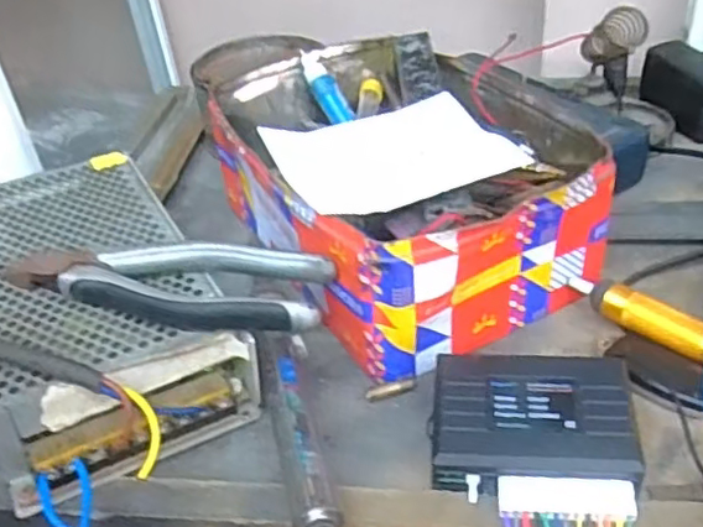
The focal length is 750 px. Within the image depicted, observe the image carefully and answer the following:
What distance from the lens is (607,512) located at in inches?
11.48

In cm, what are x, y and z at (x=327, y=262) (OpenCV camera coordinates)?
(-1.1, 0.0, 35.3)

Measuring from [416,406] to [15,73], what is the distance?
60.2cm

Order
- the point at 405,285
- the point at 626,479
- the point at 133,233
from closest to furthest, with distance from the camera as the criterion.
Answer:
the point at 626,479, the point at 405,285, the point at 133,233

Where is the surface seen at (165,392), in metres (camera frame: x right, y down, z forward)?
(-0.083, 0.058, 0.341)

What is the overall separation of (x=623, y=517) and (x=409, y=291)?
12.9cm

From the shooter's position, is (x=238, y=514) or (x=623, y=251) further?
(x=623, y=251)

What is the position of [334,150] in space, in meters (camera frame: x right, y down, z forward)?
(-0.009, -0.061, 0.402)

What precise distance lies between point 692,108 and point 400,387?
0.337m

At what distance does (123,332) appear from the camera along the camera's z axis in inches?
13.41

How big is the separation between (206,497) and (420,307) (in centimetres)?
12.5

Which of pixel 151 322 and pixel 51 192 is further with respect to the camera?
pixel 51 192

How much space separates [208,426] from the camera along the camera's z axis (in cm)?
34.9

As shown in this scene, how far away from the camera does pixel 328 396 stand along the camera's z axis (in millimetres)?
371

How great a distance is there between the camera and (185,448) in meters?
0.346

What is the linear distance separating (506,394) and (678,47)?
375 millimetres

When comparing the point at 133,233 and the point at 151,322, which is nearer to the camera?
the point at 151,322

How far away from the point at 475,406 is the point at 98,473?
164mm

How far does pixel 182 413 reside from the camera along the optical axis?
0.342 metres

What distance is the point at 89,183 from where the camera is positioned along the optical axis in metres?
0.449

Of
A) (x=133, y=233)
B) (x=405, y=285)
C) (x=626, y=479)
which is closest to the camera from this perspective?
(x=626, y=479)

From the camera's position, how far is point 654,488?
1.021ft

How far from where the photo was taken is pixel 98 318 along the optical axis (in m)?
0.346
